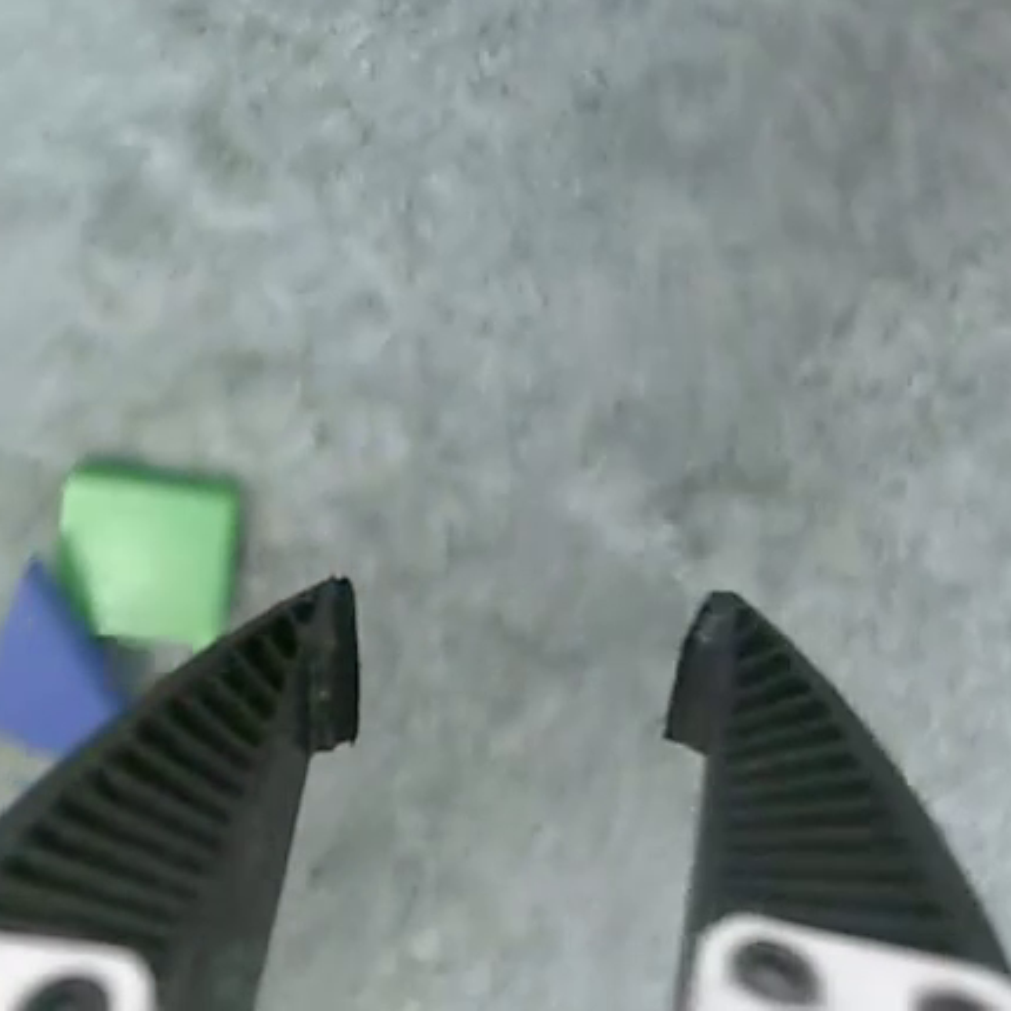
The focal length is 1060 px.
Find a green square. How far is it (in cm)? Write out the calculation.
Position in the image: (149, 539)
Endpoints: (62, 546), (235, 563)
Size in pixels = √((235 - 62)² + (563 - 546)²) = 174 px
Physical size ≈ 3.7 cm
Depth = focal length × physical size / size in pixels = 1060 × 3.7 / 174 = 22.5 cm
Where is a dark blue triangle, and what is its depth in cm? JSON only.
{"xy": [45, 694], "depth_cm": 23.4}
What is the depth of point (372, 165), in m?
0.219
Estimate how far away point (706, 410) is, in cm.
23.9
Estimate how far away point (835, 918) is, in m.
0.081
